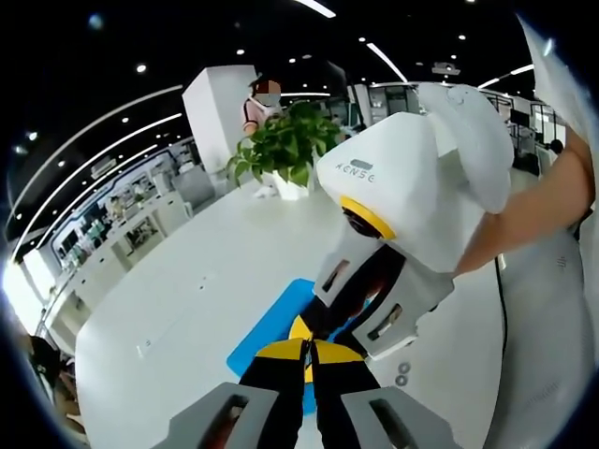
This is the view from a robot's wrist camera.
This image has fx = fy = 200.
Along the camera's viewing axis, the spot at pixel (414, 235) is 6.1 cm out.
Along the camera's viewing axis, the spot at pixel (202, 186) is 222.5 cm out.
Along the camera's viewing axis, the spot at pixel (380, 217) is 6.6 cm out.
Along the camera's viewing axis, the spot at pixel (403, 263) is 10.6 cm out.
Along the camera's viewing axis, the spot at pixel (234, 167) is 58.9 cm out.
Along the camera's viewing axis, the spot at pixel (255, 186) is 100.2 cm out.
